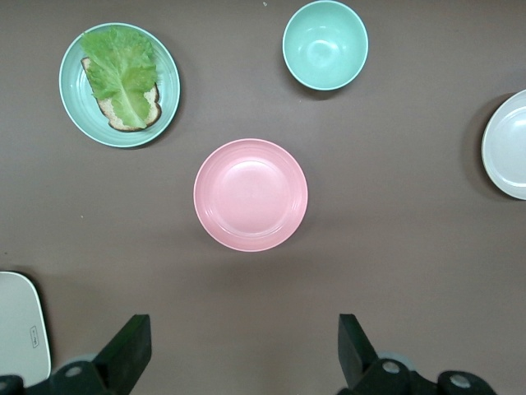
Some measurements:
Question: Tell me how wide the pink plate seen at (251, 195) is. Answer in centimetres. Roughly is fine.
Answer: Close to 20 centimetres.

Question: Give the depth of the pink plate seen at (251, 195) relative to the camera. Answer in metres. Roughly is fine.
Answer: 0.58 metres from the camera.

